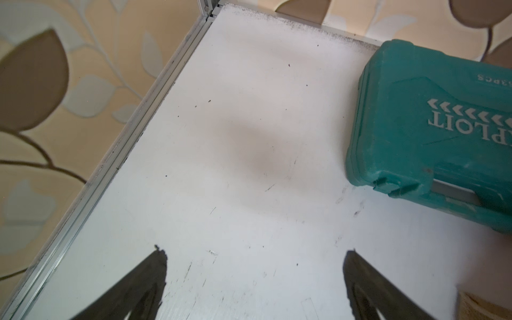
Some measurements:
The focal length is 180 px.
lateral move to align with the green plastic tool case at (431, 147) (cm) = right: 19
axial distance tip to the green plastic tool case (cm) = 11
